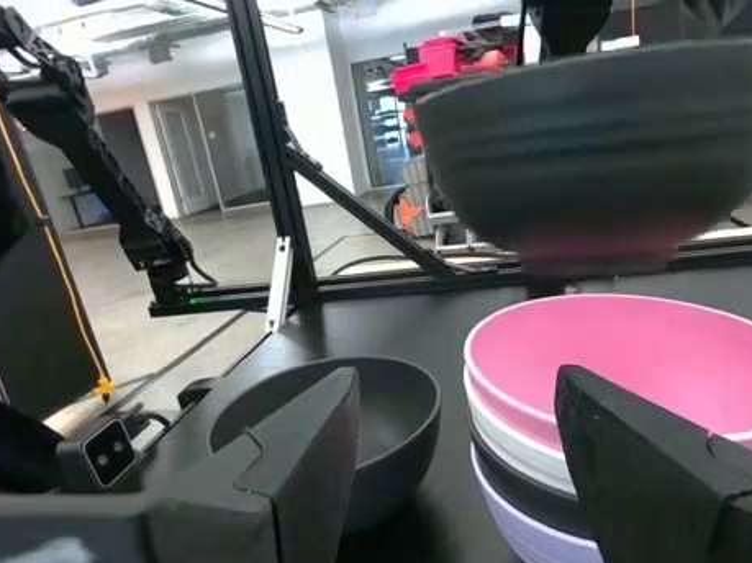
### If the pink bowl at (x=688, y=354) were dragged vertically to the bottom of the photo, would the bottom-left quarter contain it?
no

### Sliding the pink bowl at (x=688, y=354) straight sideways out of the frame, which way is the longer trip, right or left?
left

